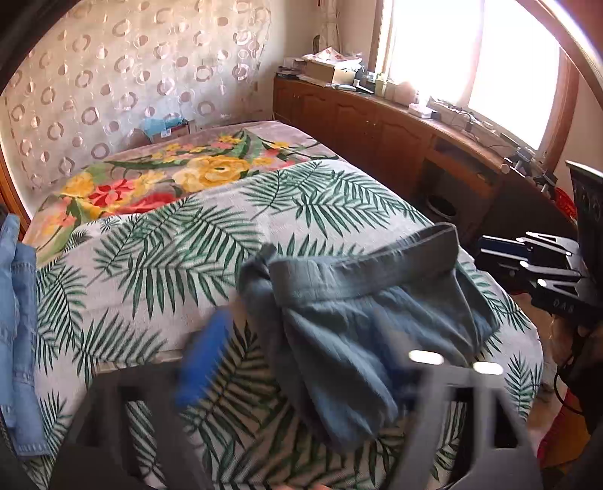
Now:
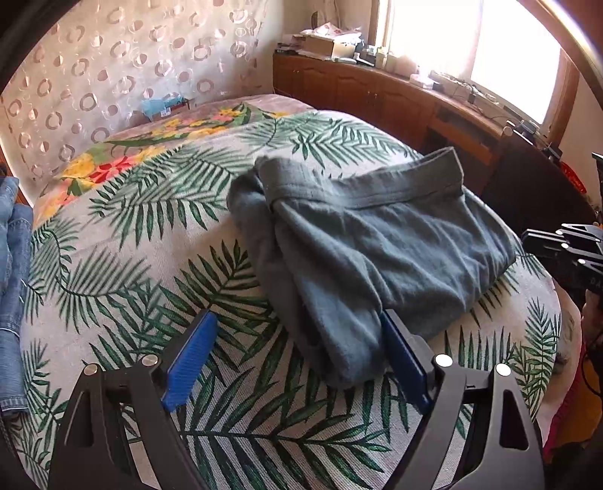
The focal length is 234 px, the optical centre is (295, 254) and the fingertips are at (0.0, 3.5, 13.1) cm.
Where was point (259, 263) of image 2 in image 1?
[269, 353]
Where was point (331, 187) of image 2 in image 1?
[334, 277]
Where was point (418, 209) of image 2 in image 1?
[414, 290]
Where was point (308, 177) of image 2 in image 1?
[313, 277]
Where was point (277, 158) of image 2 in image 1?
[284, 257]
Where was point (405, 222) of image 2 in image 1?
[401, 305]
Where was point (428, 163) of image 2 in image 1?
[428, 240]
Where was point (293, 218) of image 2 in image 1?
[300, 324]
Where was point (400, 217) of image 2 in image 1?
[397, 300]
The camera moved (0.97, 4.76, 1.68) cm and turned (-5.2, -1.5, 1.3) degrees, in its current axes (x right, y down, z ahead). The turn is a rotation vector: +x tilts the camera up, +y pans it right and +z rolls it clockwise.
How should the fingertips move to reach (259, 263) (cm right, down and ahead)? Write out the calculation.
Match in image 1: (269, 353)
Lens distortion: too large to triangulate
Estimated depth ≈ 13.8 cm
Right of the camera = (x − centre x) × depth ÷ focal length = (259 − 295) × 13.8 ÷ 234 = -2.1 cm
Down from the camera = (y − centre y) × depth ÷ focal length = (263 − 254) × 13.8 ÷ 234 = 0.5 cm
From the fingertips = (right, down, depth) − fingertips = (-2.1, 0.5, 13.8) − (0.0, 3.5, 13.1) = (-2.1, -3.0, 0.7) cm
Is that point where the fingertips would close? no
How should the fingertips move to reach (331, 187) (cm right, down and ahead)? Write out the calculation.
Match in image 1: (334, 277)
Lens distortion: small
Corrected for the turn = (334, 277) rotated by (5.2, 1.5, -1.3) degrees = (340, 255)
Parallax in y = 255 − 187 = 68 px
Pixels from centre = 255 − 254 = 1 px
Depth = (focal length × move down − pixels from centre × move ahead) ÷ parallax = (234 × 4.76 − 1 × 1.68) ÷ 68 = (1113.84 − 1.68) ÷ 68 = 1112.16 ÷ 68 = 16.4 cm
Right of the camera ≈ 2.6 cm
Down from the camera ≈ -4.8 cm
From the fingertips = (right, down, depth) − fingertips = (2.6, -4.8, 16.4) − (0.0, 3.5, 13.1) = (2.6, -8.3, 3.3) cm
Is that point where the fingertips would close? no
